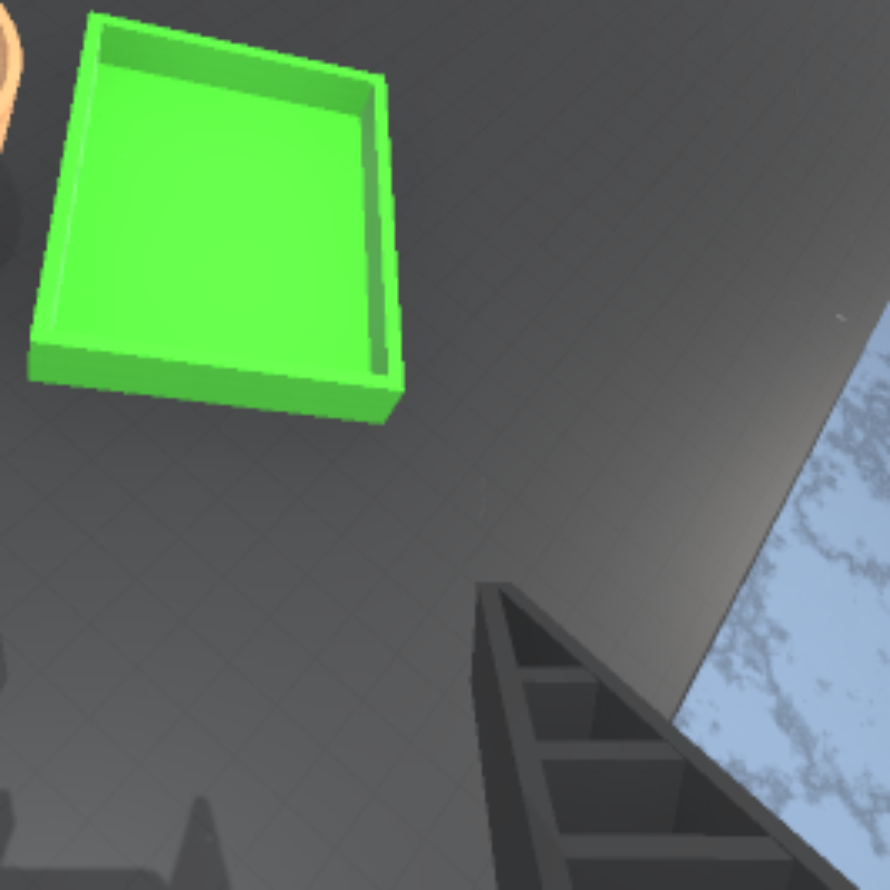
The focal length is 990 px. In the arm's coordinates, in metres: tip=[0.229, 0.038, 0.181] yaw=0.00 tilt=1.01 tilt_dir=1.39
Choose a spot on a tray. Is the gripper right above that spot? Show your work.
Tray: pixel (222, 229)
Spot straight below the gripper: (93, 873)
Error right in the image ~ 0.012 m
Error up in the image ~ 0.194 m
Image right, in the arm's axes = (cos(yaw), sin(yaw)) = (cos(0.00), sin(0.00)) = (1.000, 0.000)
Image up, in the arm's axes = (-sin(yaw), cos(yaw)) = (0.000, 1.000)
Move = error right * image right + error up * image up = 0.012 * (1.000, 0.000) + 0.194 * (0.000, 1.000) = (0.012, 0.194) m
Target = tip + move = (0.229, 0.038) + (0.012, 0.194) = (0.241, 0.232) m
Distance to move = sqrt(0.012**2 + 0.194**2) = 0.194 m
Lined up (within 0.02 m)? 0.194 >= 0.02, so no
